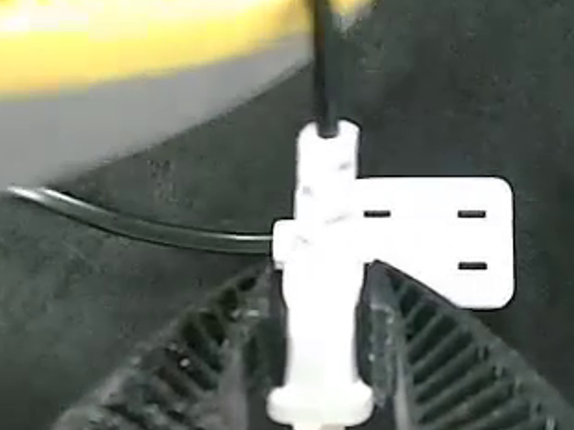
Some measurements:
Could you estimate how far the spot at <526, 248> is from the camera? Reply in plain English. Roughly 20 centimetres from the viewpoint.
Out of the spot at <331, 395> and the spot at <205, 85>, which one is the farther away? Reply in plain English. The spot at <331, 395> is deeper.
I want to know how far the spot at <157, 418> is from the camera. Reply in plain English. Estimated at 10 centimetres.
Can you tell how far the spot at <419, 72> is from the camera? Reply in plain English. Roughly 21 centimetres from the viewpoint.
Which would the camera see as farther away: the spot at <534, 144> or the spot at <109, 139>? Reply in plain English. My answer is the spot at <534, 144>.
